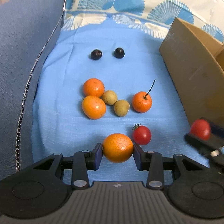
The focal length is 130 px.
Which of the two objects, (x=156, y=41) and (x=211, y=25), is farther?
(x=211, y=25)

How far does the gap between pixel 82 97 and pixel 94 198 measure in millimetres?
200

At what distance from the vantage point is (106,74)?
27.2cm

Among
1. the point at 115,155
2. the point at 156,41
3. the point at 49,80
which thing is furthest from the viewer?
the point at 156,41

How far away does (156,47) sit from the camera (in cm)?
37.0

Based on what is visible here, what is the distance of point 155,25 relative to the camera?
1.494ft

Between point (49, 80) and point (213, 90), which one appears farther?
point (49, 80)

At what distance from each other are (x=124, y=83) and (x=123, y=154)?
0.571 ft

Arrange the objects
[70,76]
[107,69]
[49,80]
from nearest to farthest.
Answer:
[49,80]
[70,76]
[107,69]

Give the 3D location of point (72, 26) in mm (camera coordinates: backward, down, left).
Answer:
(-368, -303, 144)

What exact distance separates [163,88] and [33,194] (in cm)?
31.0

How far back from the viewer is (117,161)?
13.6cm

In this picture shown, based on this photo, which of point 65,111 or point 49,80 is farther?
point 49,80

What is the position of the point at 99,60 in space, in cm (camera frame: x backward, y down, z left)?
(-29.0, -12.5, 3.1)

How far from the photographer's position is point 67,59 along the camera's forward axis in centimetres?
27.2

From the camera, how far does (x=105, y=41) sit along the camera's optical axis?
1.078ft

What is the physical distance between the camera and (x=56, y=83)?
233 millimetres

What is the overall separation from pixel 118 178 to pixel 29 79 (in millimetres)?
225

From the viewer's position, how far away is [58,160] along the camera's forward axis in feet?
0.269

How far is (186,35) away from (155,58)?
12.4 centimetres

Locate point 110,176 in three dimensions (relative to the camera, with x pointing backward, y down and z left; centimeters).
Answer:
(-17.6, 9.6, 0.3)

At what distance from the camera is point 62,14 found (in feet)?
1.130

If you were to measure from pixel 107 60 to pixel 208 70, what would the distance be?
0.228 m
